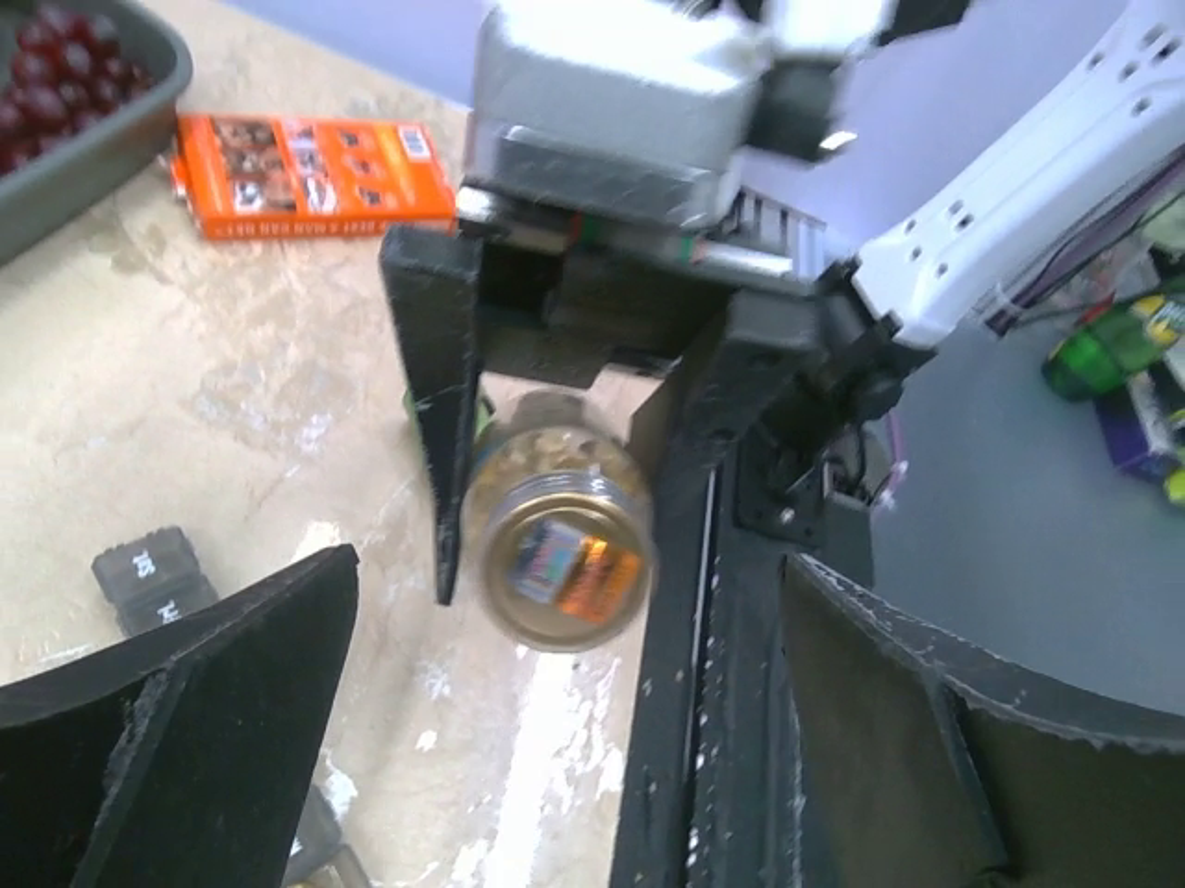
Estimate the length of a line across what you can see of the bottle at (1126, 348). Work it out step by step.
Actual span ≈ 6.8 cm
Edge pixels: (1102, 313), (1141, 371)
Span in pixels = √((1141 − 1102)² + (371 − 313)²) = 70 px
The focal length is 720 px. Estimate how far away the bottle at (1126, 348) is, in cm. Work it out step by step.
Distance from the camera = focal length × actual span / span in pixels = 720 × 6.8 / 70 = 69.9 cm
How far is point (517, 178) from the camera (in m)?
0.115
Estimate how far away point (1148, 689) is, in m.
0.553
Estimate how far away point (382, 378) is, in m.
0.466
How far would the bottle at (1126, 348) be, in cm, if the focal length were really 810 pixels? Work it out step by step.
Distance from the camera = focal length × actual span / span in pixels = 810 × 6.8 / 70 = 78.7 cm
